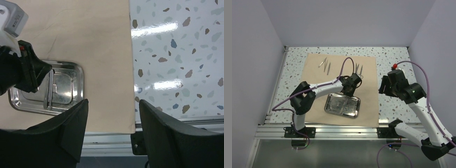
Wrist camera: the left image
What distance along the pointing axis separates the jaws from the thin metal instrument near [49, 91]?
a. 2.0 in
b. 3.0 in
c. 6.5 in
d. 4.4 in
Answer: c. 6.5 in
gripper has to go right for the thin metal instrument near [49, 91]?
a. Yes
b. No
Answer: b. No
